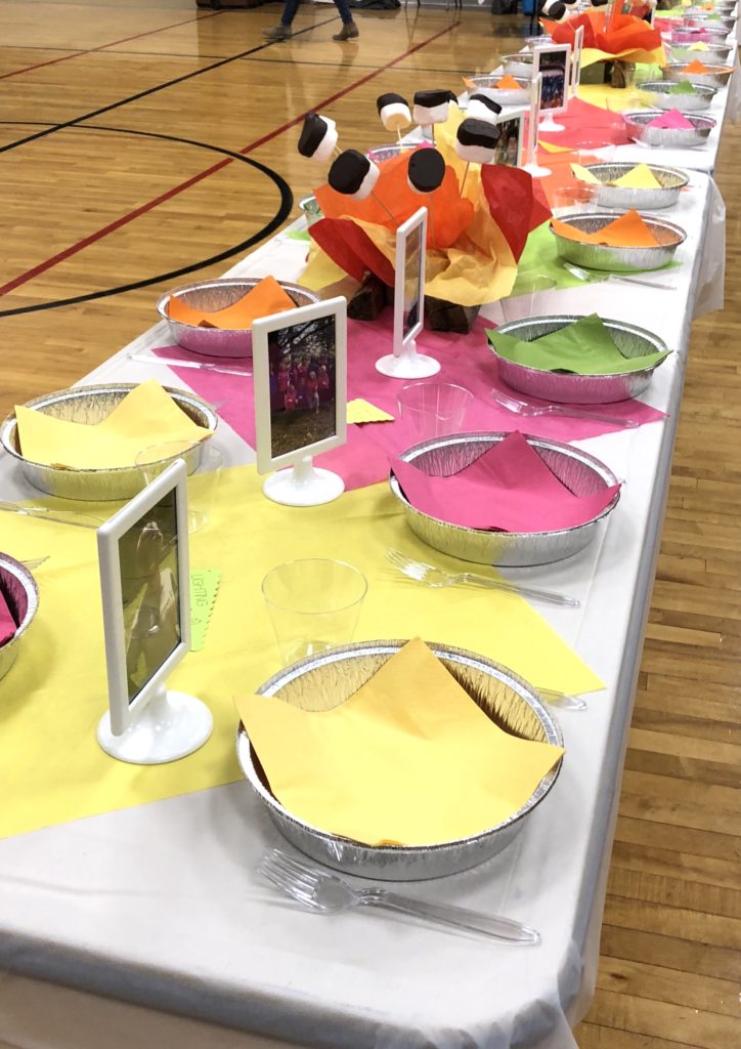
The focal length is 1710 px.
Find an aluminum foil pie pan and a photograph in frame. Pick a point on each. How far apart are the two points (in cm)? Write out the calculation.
Aluminum foil pie pan: at (335, 690), depth ~ 130.6 cm
Photograph in frame: at (299, 382), depth ~ 156.4 cm
Difference across the image ~ 26.0 cm
Depth difference = 156.4 - 130.6 = 25.8 cm
Straight-line distance = sqrt(difference across the image**2 + depth difference**2) = sqrt(26.0**2 + 25.8**2) = 36.6 cm
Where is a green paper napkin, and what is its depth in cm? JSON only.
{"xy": [572, 349], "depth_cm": 192.9}
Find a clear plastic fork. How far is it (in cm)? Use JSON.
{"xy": [346, 897], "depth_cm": 115.4}
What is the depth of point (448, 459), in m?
1.652
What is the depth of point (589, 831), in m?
1.221
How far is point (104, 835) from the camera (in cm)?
120.9
